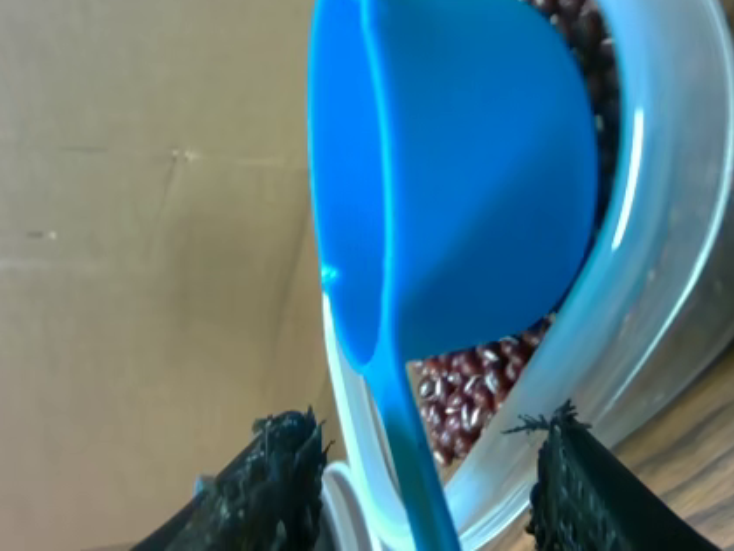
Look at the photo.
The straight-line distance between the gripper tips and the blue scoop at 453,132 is 52 mm.
